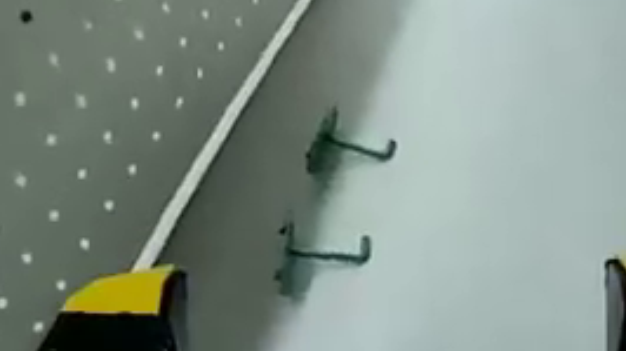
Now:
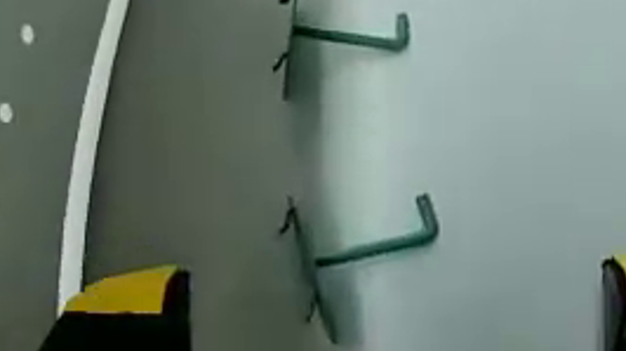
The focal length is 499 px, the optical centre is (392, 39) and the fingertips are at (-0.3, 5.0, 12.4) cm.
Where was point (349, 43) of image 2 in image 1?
[358, 151]
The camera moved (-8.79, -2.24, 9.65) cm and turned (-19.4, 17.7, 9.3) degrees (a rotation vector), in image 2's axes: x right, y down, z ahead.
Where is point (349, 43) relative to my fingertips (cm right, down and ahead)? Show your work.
Same point in image 1: (358, 151)
Lens distortion: small
Corrected for the turn = (358, 151) rotated by (19.4, -17.7, -9.3) degrees = (202, -2)
Shift in x = 202 − 349 = -147 px
Pixels from centre = 202 − 392 = -190 px
Depth = (focal length × move right − pixels from centre × move ahead) ÷ shift = (499 × (-8.79) − (-190) × 9.65) ÷ (-147) = (-4386.21 − (-1833.5)) ÷ (-147) = -2552.71 ÷ (-147) = 17.4 cm
Right of the camera = (x − centre x) × depth ÷ focal length = (349 − 392) × 17.4 ÷ 499 = -1.5 cm
Down from the camera = (y − centre y) × depth ÷ focal length = (43 − 39) × 17.4 ÷ 499 = 0.1 cm
From the fingertips = (right, down, depth) − fingertips = (-1.5, 0.1, 17.4) − (-0.3, 5.0, 12.4) = (-1.2, -4.9, 5.0) cm
Between the fingers? no
